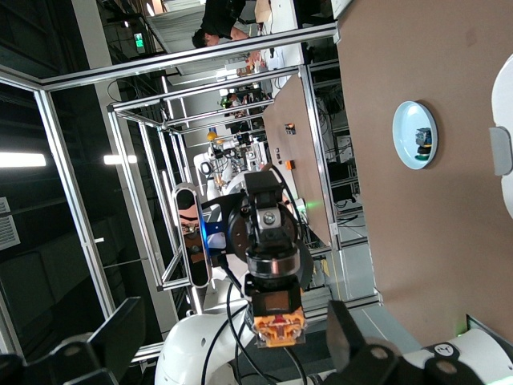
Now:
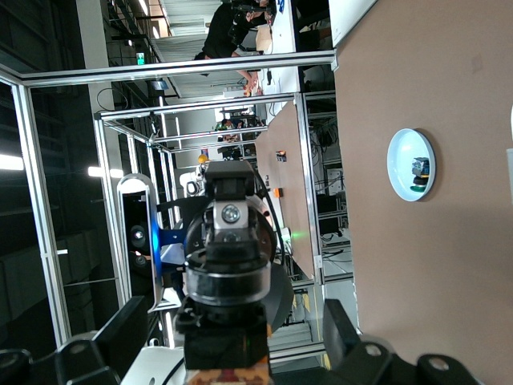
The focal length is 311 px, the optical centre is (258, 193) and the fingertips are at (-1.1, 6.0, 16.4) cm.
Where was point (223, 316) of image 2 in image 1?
[273, 284]
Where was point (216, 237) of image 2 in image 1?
[261, 235]
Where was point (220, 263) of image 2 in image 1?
[268, 253]
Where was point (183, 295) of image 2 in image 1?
[232, 272]
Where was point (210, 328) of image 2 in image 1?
[265, 292]
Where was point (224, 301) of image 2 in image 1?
[273, 275]
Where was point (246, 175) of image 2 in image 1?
[275, 188]
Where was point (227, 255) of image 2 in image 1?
[272, 248]
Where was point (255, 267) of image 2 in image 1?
[290, 254]
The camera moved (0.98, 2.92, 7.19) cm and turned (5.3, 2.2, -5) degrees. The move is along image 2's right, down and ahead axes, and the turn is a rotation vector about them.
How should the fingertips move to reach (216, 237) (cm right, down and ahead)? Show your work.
Match in image 1: (261, 235)
Lens distortion: small
With the camera's turn undone = (261, 235) rotated by (-5.3, -2.2, 5) degrees = (244, 264)
Parallax in x = 244 - 216 = 28 px
Pixels from centre = 244 - 258 = -14 px
Depth = (focal length * move right - pixels from centre * move ahead) / parallax = (311 * 0.98 - (-14) * 7.19) / 28 = (304.78 - (-100.66)) / 28 = 405.44 / 28 = 14.5 cm
Right of the camera = (x - centre x) * depth / focal length = (216 - 258) * 14.5 / 311 = -2.0 cm
Down from the camera = (y - centre y) * depth / focal length = (237 - 193) * 14.5 / 311 = 2.1 cm
From the fingertips = (right, down, depth) - fingertips = (-2.0, 2.1, 14.5) - (-1.1, 6.0, 16.4) = (-0.9, -3.9, -1.9) cm
Between the fingers? no
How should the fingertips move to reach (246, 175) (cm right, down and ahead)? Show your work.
Match in image 1: (275, 188)
Lens distortion: small
With the camera's turn undone = (275, 188) rotated by (-5.3, -2.2, 5) degrees = (262, 218)
Parallax in y = 218 - 175 = 43 px
Pixels from centre = 218 - 193 = 25 px
Depth = (focal length * move down - pixels from centre * move ahead) / parallax = (311 * 2.92 - 25 * 7.19) / 43 = (908.12 - 179.75) / 43 = 728.37 / 43 = 16.9 cm
Right of the camera = (x - centre x) * depth / focal length = (246 - 258) * 16.9 / 311 = -0.7 cm
Down from the camera = (y - centre y) * depth / focal length = (175 - 193) * 16.9 / 311 = -1.0 cm
From the fingertips = (right, down, depth) - fingertips = (-0.7, -1.0, 16.9) - (-1.1, 6.0, 16.4) = (0.4, -7.0, 0.5) cm
Between the fingers? no
